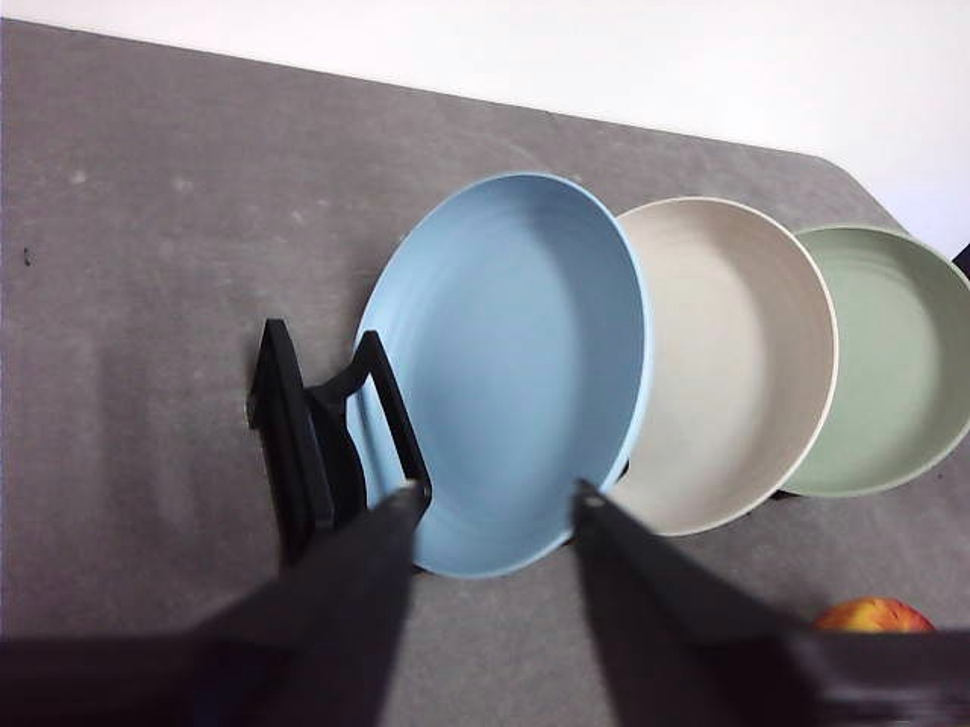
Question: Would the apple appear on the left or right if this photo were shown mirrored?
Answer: Left

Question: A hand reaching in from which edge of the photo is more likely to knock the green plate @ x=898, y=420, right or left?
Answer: Right

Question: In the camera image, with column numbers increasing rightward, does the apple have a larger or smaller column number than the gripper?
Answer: Larger

